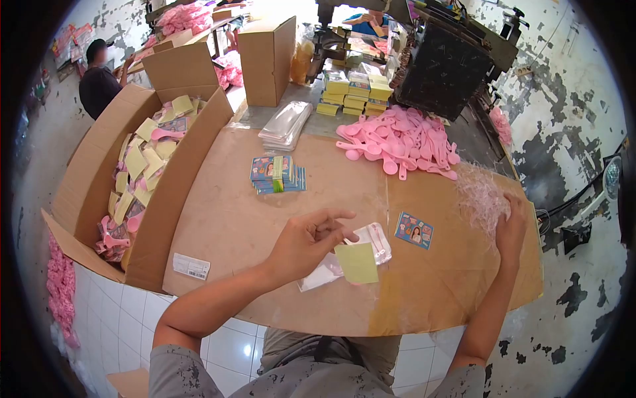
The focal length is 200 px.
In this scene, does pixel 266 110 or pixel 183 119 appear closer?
pixel 183 119

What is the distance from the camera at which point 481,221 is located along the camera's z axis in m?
0.445

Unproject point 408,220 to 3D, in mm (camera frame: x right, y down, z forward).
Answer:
(192, 53, 431)

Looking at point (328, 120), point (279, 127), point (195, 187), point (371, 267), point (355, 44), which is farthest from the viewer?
point (355, 44)

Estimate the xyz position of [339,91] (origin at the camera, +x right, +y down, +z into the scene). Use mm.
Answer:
(45, -299, 522)

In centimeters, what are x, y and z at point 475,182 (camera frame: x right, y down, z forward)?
(48.2, -4.7, 51.4)

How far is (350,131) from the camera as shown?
52.7cm

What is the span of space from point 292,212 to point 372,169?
222 mm

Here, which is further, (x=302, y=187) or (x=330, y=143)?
(x=330, y=143)

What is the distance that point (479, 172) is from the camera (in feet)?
1.775

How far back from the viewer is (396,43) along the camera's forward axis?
46.3cm

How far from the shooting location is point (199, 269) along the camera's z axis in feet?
1.097

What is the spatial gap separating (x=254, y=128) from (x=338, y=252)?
1.341 feet

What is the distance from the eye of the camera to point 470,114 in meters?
0.737

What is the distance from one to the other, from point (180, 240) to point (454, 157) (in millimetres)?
781

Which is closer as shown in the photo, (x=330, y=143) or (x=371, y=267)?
(x=371, y=267)

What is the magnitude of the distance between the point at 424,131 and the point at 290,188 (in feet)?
1.394

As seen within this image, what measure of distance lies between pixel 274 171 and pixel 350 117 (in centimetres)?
30.2

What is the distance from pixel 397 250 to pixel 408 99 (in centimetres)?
38.9

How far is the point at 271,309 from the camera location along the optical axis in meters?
0.324

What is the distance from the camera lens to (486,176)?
0.534m

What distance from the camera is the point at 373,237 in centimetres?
39.9

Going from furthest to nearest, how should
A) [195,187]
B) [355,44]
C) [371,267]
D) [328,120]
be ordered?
[355,44] > [328,120] > [195,187] > [371,267]
